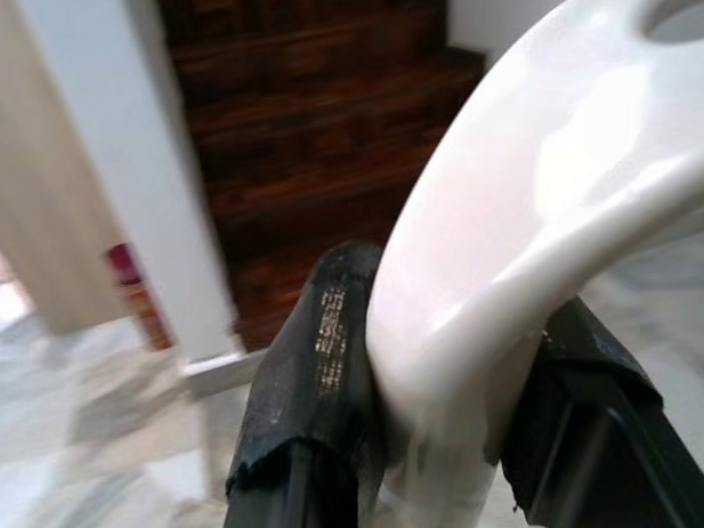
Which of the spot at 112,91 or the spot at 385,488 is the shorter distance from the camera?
the spot at 385,488

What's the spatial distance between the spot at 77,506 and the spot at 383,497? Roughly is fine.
1092 millimeters

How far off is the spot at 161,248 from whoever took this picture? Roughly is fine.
900 millimeters

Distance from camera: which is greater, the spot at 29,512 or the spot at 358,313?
the spot at 29,512

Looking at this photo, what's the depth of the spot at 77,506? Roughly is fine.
912 millimeters

